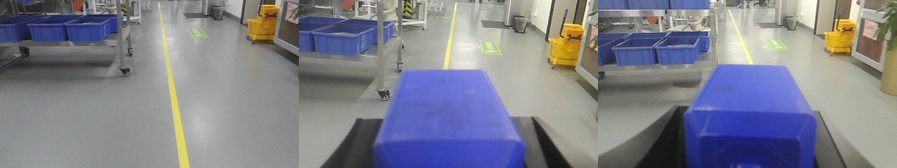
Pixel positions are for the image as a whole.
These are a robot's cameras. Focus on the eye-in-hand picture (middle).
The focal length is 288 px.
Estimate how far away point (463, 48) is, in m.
3.791
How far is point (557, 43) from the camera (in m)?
3.202
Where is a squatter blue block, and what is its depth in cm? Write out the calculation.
Position in the image: (450, 138)
Edges: (376, 137), (521, 137)
Size in the image = 521 - 376 = 145 px
Actual size ~ 3.8 cm
Depth = focal length * actual size / size in the image = 288 * 3.8 / 145 = 7.5 cm
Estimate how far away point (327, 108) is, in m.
2.126
